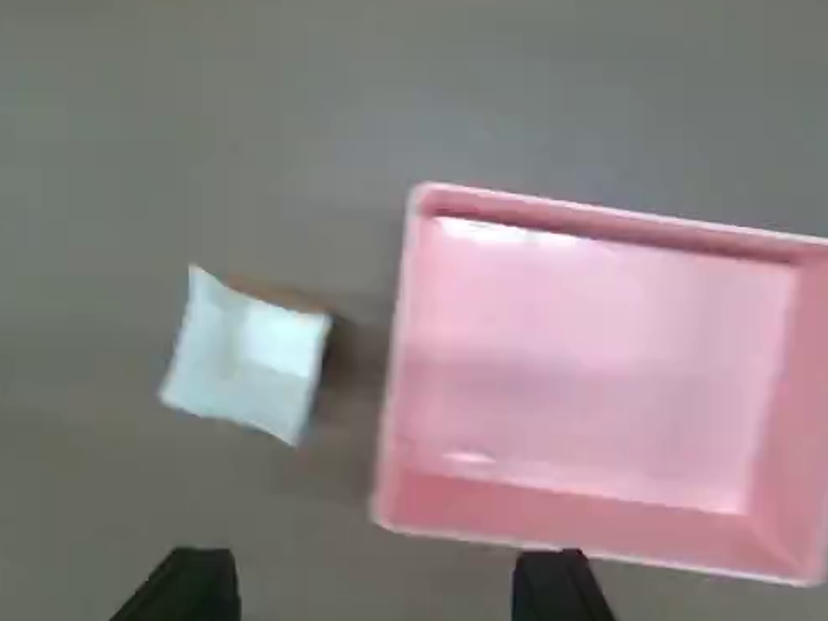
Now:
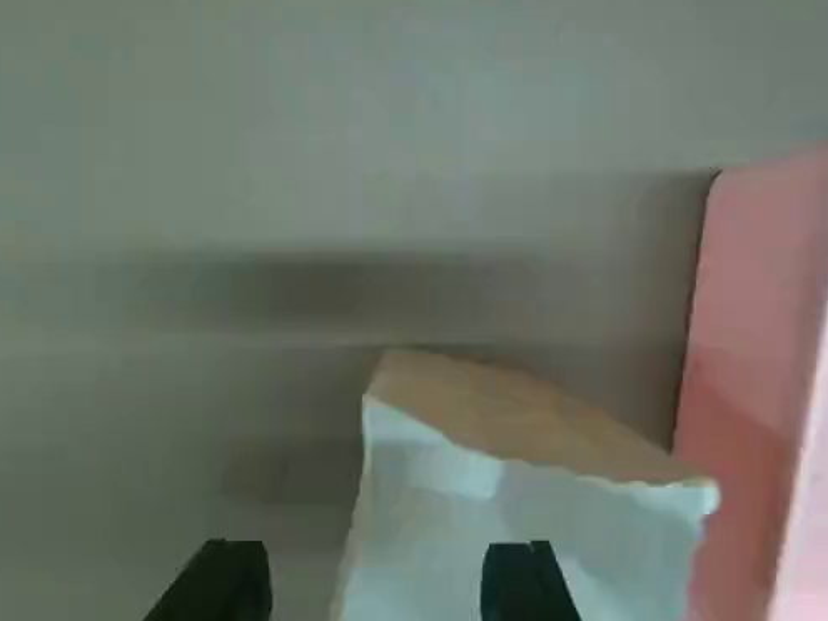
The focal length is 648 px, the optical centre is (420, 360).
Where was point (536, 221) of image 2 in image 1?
[337, 227]
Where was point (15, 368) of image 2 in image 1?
[68, 277]
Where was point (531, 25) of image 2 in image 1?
[338, 131]
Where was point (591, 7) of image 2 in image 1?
[368, 125]
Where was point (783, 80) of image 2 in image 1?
[466, 168]
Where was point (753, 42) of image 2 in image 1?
[450, 148]
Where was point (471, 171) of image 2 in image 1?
[305, 199]
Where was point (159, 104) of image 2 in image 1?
[156, 153]
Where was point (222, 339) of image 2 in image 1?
[173, 273]
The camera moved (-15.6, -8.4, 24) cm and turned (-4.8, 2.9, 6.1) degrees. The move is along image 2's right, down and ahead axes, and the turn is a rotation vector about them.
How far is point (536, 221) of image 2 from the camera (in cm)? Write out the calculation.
Same point in image 1: (337, 227)
Lens distortion: small
Without the rotation = (337, 227) rotated by (4.8, -2.9, -6.1) degrees = (284, 180)
Parallax in x = 284 - 536 = -252 px
Pixels from centre = 284 - 420 = -136 px
Depth = (focal length * move right - pixels from centre * move ahead) / parallax = (648 * (-15.6) - (-136) * 24) / (-252) = (-10108.8 - (-3264)) / (-252) = -6844.8 / (-252) = 27.2 cm
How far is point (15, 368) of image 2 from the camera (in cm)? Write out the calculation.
Same point in image 1: (68, 277)
Lens distortion: small
Without the rotation = (68, 277) rotated by (4.8, -2.9, -6.1) degrees = (9, 259)
Parallax in y = 259 - 368 = -109 px
Pixels from centre = 259 - 360 = -101 px
Depth = (focal length * move down - pixels from centre * move ahead) / parallax = (648 * (-8.4) - (-101) * 24) / (-109) = (-5443.2 - (-2424)) / (-109) = -3019.2 / (-109) = 27.7 cm
